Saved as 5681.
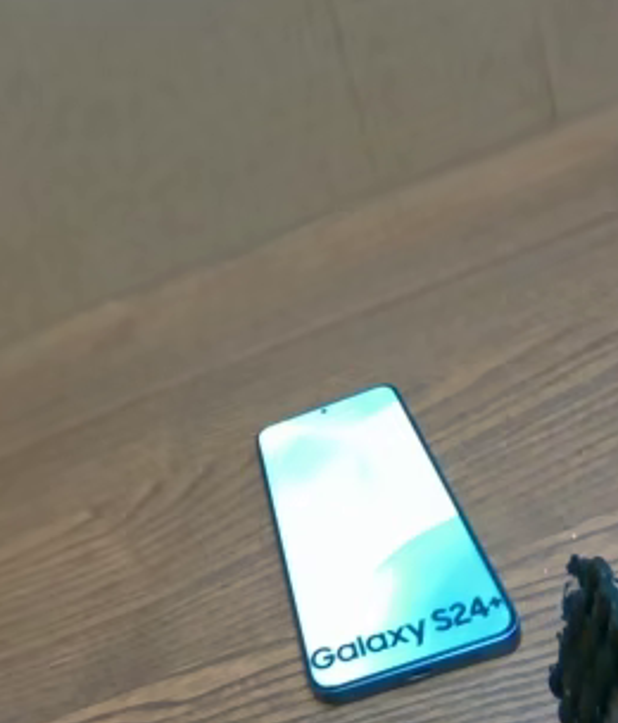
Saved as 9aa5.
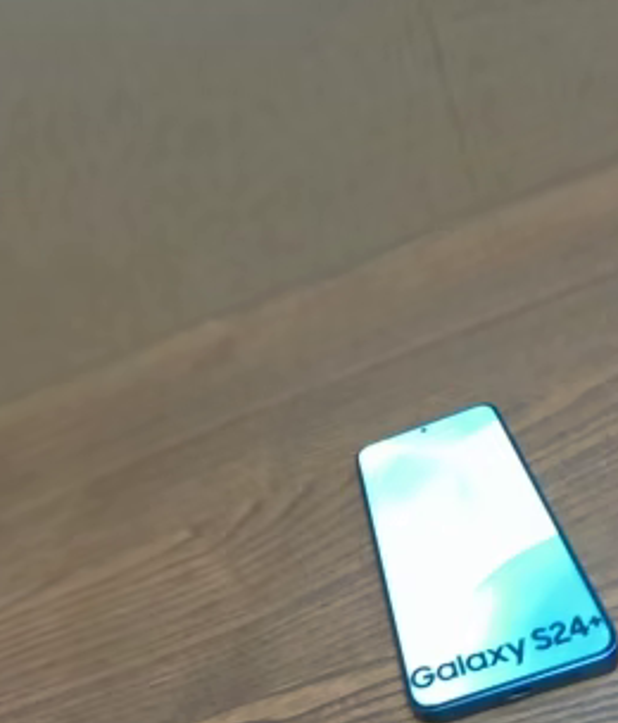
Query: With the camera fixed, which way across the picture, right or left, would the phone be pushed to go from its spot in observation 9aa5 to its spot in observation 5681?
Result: left
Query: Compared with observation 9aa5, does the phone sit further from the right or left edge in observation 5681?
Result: right
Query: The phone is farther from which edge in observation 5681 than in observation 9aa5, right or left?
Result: right
